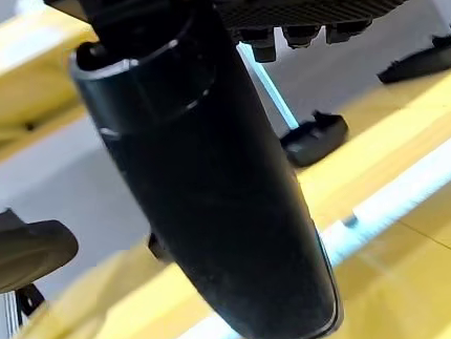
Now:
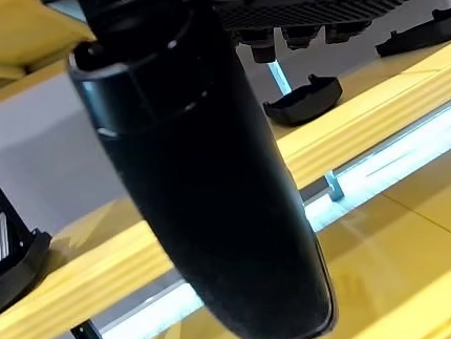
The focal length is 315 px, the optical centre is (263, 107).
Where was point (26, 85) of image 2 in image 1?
[31, 141]
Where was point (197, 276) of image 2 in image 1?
on the gripper
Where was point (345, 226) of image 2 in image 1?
[364, 258]
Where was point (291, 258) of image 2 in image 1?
on the gripper
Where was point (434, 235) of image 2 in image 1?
out of view
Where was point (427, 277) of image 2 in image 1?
out of view
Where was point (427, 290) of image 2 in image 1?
out of view
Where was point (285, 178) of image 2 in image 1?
on the gripper
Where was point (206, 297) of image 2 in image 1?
on the gripper
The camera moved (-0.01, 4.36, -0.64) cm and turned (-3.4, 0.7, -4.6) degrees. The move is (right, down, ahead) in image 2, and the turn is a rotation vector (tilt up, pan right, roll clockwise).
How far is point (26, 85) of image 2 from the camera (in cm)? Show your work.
Same point in image 1: (31, 141)
Lens distortion: small
Without the rotation = (31, 141) rotated by (3.4, -0.7, 4.6) degrees = (24, 103)
Disparity in y = 103 - 85 = 18 px
Pixels from centre = 103 - 107 = -4 px
Depth = (focal length × move down - pixels from centre × move ahead) / disparity = (315 × 4.36 - (-4) × (-0.64)) / 18 = (1373.4 - 2.56) / 18 = 1370.84 / 18 = 76.2 cm
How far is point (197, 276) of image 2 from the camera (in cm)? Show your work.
Same point in image 1: it moves with the camera, so can't triangulate
Depth by eye ≈ 8.4 cm
